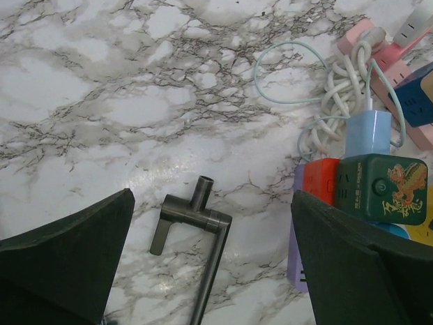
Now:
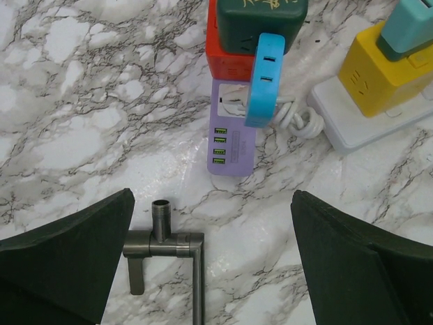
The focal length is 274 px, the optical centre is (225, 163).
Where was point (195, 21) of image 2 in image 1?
[274, 46]
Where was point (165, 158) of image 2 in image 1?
[216, 144]
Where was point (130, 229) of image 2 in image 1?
[167, 194]
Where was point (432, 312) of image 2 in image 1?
on the gripper
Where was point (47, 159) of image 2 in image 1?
[115, 112]
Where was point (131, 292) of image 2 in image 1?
[150, 251]
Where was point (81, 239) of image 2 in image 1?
on the gripper
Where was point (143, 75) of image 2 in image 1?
[220, 72]
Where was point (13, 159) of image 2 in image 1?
[86, 102]
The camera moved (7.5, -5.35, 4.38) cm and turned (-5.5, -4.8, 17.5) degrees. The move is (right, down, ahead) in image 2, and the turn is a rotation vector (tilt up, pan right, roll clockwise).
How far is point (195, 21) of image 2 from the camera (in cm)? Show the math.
Match in image 1: (274, 46)
Lens distortion: small
Without the rotation = (274, 46) rotated by (5.5, 4.8, -17.5) degrees = (256, -2)
Shift in x = 256 - 195 = 61 px
Pixels from centre = 256 - 225 = 31 px
Depth = (focal length × move right - pixels from centre × move ahead) / shift = (274 × 7.5 - 31 × 4.38) / 61 = (2055 - 135.78) / 61 = 1919.22 / 61 = 31.5 cm
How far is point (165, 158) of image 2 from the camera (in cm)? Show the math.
Match in image 1: (216, 144)
Lens distortion: small
Without the rotation = (216, 144) rotated by (5.5, 4.8, -17.5) degrees = (229, 118)
Shift in x = 229 - 165 = 64 px
Pixels from centre = 229 - 225 = 4 px
Depth = (focal length × move right - pixels from centre × move ahead) / shift = (274 × 7.5 - 4 × 4.38) / 64 = (2055 - 17.52) / 64 = 2037.48 / 64 = 31.8 cm
